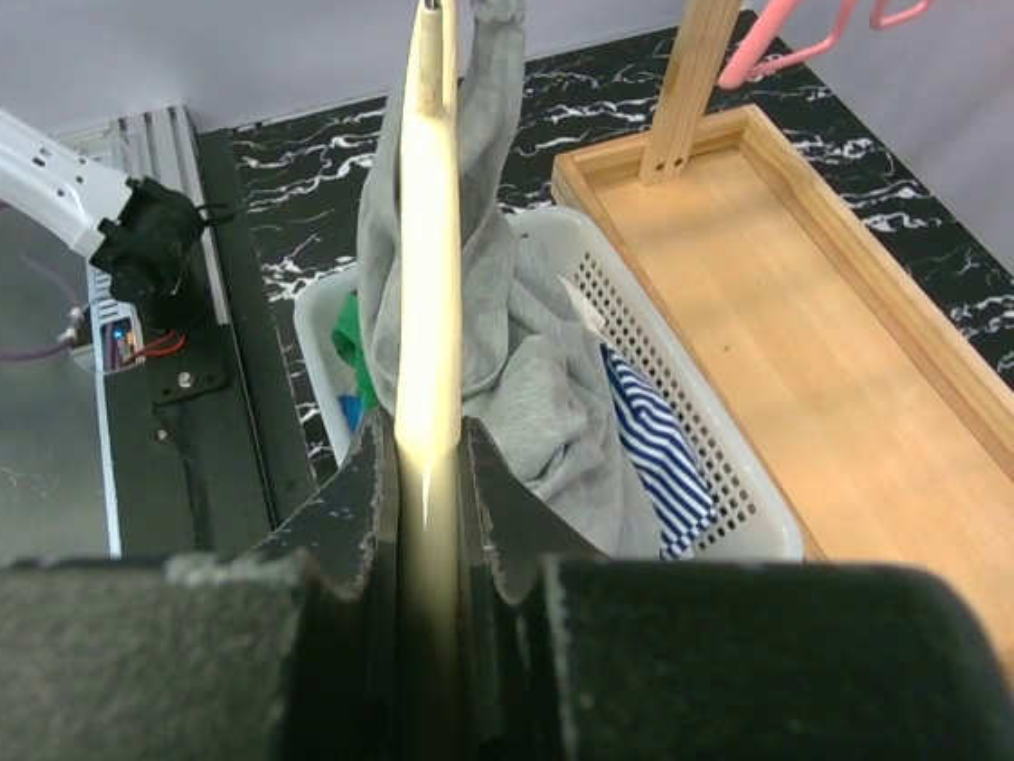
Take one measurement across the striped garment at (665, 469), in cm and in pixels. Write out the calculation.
Real span ≈ 13.9 cm
Edges: (628, 362), (691, 542)
Span in pixels = √((691 - 628)² + (542 - 362)²) = 191 px
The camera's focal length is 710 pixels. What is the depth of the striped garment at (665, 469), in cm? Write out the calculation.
Distance = focal length × real span / span in pixels = 710 × 13.9 / 191 = 51.7 cm
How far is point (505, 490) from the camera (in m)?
0.10
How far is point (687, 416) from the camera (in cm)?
52.6
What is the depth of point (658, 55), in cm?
88.6
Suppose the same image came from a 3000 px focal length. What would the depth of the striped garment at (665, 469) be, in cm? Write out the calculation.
Distance = focal length × real span / span in pixels = 3000 × 13.9 / 191 = 218.3 cm
